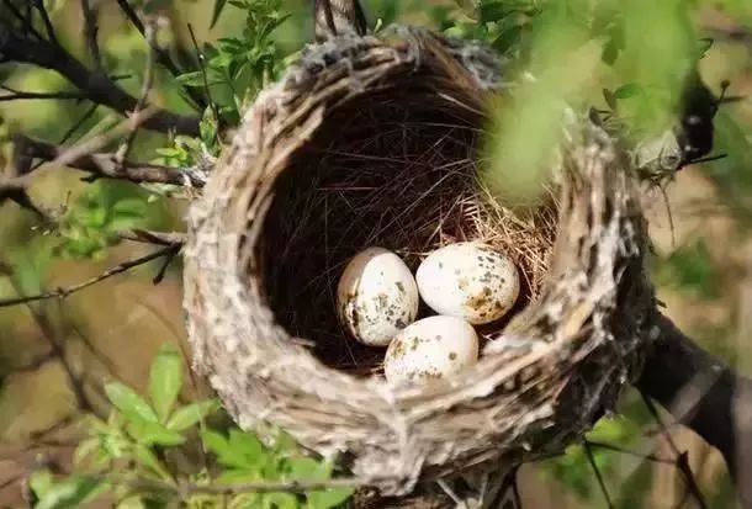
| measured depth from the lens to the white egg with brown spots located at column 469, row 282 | 31.4 cm |
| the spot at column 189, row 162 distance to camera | 29.6 cm |
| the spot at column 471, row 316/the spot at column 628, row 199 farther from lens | the spot at column 471, row 316 |
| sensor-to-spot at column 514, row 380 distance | 26.6 cm |
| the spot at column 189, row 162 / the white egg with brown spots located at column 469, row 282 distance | 5.8 cm |
